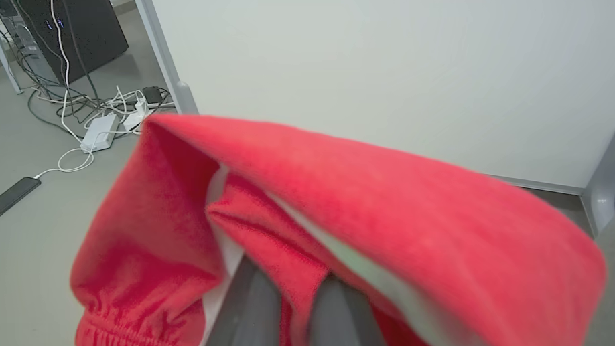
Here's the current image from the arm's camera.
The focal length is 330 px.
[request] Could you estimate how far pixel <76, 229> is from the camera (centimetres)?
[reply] 82.5
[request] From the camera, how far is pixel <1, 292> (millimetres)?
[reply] 703
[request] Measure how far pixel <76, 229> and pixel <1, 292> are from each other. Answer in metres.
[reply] 0.202
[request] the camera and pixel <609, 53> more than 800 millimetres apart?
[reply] no
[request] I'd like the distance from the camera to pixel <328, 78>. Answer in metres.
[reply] 0.712
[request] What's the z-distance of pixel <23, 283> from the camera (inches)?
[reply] 28.2
